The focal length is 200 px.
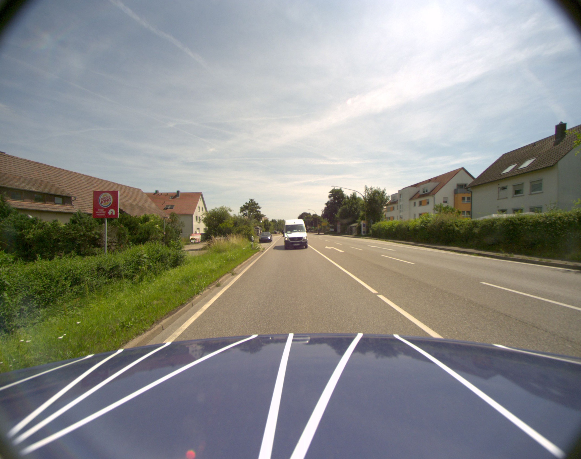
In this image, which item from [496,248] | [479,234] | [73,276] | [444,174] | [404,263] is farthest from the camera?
[444,174]

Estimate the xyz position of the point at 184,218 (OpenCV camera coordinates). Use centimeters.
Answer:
(-2534, -322, 4834)

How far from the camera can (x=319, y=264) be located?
32.3ft

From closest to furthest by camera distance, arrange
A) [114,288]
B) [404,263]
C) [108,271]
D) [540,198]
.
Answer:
[114,288] < [108,271] < [404,263] < [540,198]

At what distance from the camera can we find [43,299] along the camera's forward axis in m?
4.76

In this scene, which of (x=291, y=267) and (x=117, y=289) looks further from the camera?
(x=291, y=267)

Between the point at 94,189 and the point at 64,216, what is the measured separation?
8.27 m

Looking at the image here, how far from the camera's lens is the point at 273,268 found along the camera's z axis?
9.07 m

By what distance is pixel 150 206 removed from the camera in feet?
123

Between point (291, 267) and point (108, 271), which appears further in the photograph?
point (291, 267)

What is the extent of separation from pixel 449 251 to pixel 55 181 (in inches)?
1561

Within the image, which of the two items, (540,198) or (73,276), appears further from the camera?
(540,198)

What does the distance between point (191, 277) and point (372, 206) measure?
36797 millimetres

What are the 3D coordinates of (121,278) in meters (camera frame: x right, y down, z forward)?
(-5.88, 1.62, 7.05)

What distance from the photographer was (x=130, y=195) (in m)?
34.9

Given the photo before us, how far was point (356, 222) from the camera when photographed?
170ft

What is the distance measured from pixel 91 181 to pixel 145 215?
9230 millimetres

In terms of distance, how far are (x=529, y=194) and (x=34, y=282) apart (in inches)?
1457

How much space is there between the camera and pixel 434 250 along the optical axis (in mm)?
14135

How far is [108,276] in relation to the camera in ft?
21.8

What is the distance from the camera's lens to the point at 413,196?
49104 mm

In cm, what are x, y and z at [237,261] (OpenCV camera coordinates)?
(-267, 147, 1015)

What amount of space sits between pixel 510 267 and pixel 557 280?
1.95 meters
